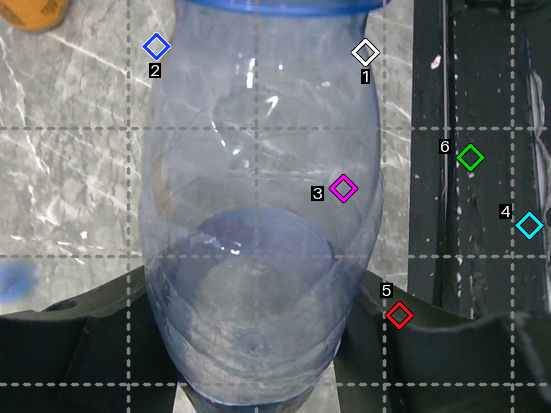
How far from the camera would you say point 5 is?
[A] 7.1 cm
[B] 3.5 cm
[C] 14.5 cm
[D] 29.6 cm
A
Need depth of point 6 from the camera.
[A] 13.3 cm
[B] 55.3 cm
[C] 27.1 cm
C
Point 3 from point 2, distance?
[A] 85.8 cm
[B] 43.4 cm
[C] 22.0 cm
C
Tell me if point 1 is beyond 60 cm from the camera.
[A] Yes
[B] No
B
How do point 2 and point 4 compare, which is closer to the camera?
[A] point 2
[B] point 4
B
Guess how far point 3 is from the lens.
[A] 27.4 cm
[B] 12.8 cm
A
